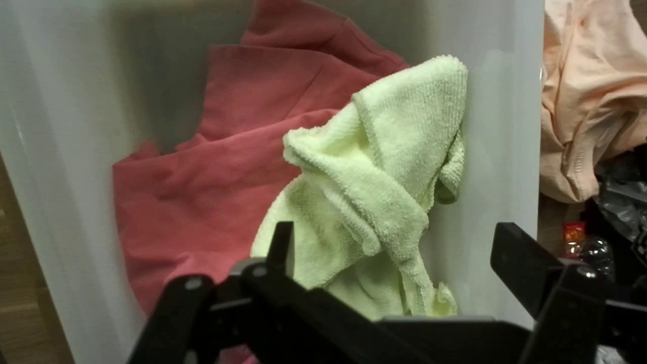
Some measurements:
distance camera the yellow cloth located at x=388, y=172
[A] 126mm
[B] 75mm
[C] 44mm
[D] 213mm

[D]

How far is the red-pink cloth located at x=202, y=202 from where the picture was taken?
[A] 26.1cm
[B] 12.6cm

[A]

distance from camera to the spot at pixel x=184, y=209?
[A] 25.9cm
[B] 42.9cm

[A]

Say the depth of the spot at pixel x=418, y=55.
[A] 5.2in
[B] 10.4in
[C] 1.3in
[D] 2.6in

[B]

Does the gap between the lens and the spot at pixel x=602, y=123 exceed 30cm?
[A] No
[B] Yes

[B]

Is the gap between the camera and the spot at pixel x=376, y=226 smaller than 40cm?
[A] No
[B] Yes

[B]

